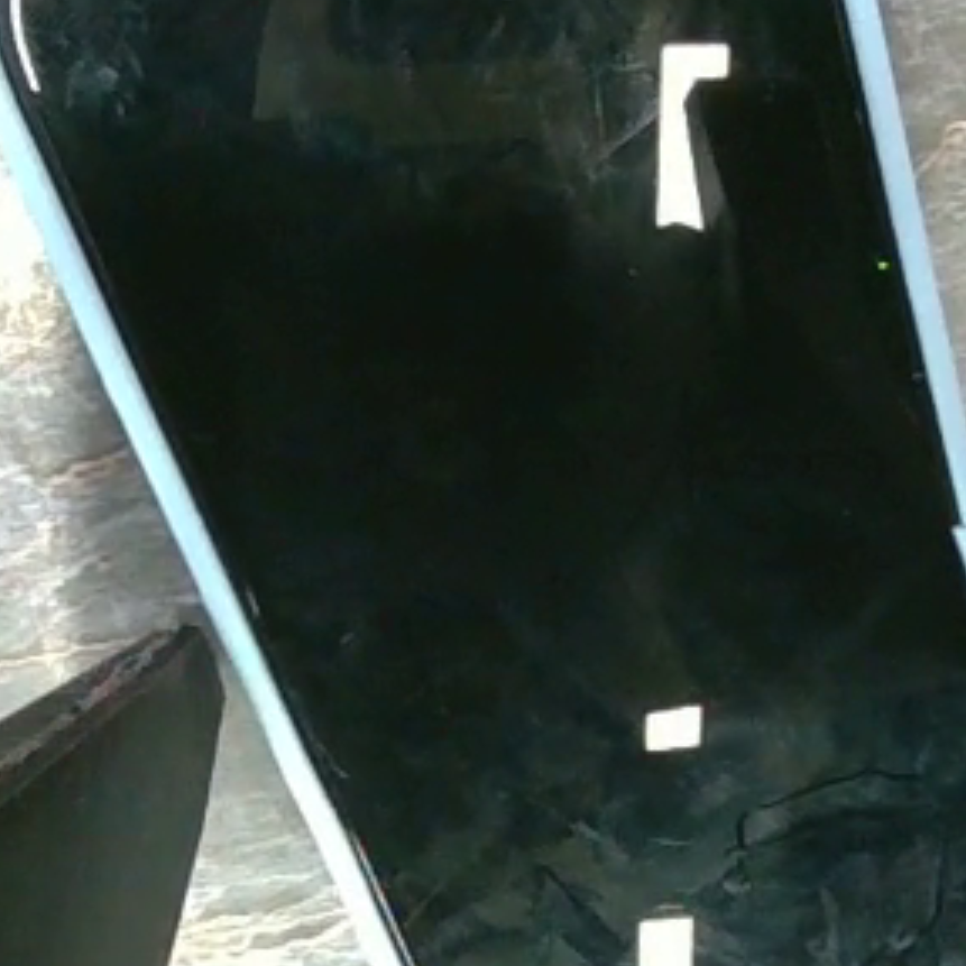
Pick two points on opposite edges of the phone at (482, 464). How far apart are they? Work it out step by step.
Actual size ~ 7.9 cm
Edge pixels: (189, 562), (936, 313)
Size in the image = sqrt((936 - 189)**2 + (562 - 313)**2) = 787 px
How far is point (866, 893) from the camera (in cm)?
16.8
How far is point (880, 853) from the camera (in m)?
0.167
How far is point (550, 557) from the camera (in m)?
0.149
